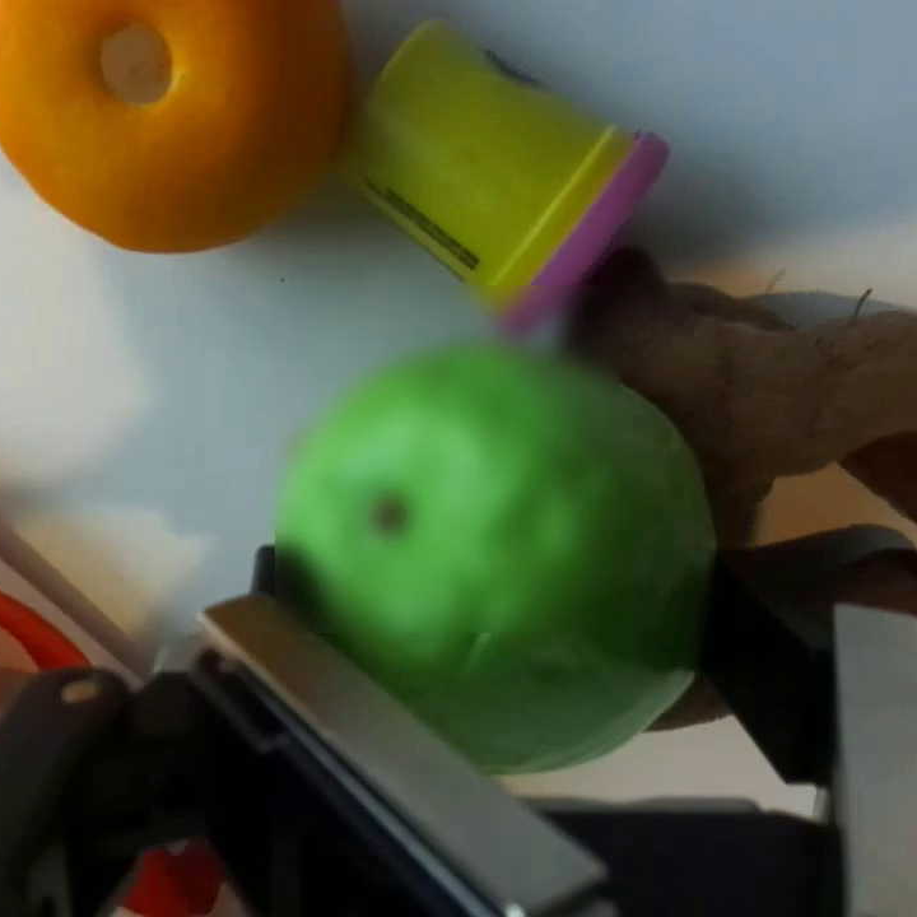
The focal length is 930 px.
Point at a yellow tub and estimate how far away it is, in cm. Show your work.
Pixel: (466, 166)
Opposite edges: (370, 91), (605, 250)
Size in the image = √((605 − 370)² + (250 − 91)²) = 284 px
Real size ≈ 5.7 cm
Depth = focal length × real size ÷ size in the image = 930 × 5.7 ÷ 284 = 18.7 cm
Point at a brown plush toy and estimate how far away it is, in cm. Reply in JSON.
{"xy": [850, 381], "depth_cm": 17.2}
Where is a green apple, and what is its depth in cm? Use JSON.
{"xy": [493, 534], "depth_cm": 12.6}
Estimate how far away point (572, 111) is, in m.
0.185
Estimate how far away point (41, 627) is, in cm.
24.3
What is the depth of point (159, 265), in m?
0.232
